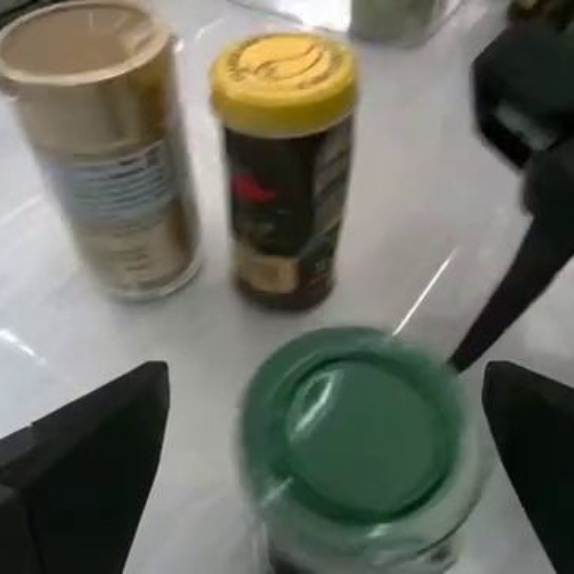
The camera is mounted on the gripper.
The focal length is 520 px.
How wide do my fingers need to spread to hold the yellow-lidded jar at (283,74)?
4.4 centimetres
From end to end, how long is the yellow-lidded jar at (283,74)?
11.1 centimetres
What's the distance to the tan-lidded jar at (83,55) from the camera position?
16.3 centimetres
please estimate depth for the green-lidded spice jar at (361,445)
9.3 centimetres
